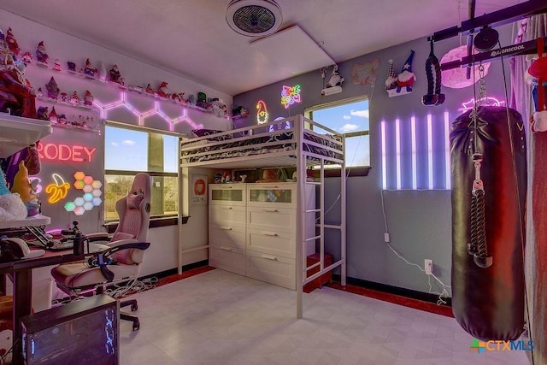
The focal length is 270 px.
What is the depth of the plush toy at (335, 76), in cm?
331.2
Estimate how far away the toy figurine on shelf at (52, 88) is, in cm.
257.6
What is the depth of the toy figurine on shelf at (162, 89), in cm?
343.4
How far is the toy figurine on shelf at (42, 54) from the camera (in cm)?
249.0
